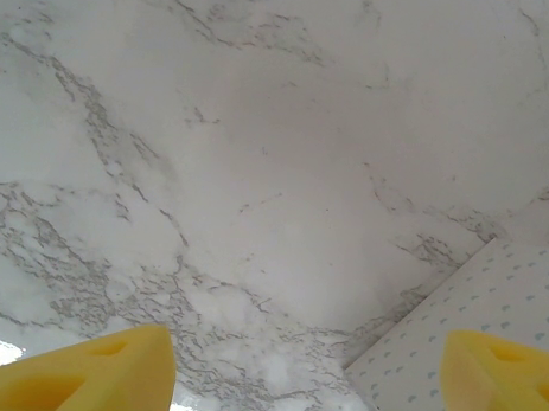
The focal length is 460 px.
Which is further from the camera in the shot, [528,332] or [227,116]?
[227,116]

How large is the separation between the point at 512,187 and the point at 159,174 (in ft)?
0.618

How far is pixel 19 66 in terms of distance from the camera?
7.55 inches

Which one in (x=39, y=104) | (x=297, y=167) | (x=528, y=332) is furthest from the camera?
(x=297, y=167)

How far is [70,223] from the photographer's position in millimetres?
198

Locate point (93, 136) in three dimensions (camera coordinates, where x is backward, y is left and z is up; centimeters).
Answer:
(-19.9, 7.6, 2.9)

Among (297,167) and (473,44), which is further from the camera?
(473,44)

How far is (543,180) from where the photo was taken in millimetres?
254

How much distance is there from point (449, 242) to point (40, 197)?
196 millimetres

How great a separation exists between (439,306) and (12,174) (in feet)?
0.652

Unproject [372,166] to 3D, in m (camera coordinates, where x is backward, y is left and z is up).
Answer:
(-0.230, -0.049, 0.020)

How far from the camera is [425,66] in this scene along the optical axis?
0.771ft

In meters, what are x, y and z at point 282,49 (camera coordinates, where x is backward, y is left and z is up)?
(-0.217, -0.004, 0.073)

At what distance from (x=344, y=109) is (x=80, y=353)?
17.6 centimetres

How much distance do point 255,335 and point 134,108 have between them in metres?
0.116

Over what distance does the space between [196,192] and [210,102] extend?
0.041 meters

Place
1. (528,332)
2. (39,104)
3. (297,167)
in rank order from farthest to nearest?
1. (297,167)
2. (39,104)
3. (528,332)

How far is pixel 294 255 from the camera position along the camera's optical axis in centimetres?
22.1

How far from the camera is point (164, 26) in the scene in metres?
0.204

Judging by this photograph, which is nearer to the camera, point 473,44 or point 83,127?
point 83,127

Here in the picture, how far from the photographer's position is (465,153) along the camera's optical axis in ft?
0.793

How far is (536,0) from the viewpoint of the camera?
0.821 feet

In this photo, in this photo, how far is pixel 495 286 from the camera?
0.671 feet
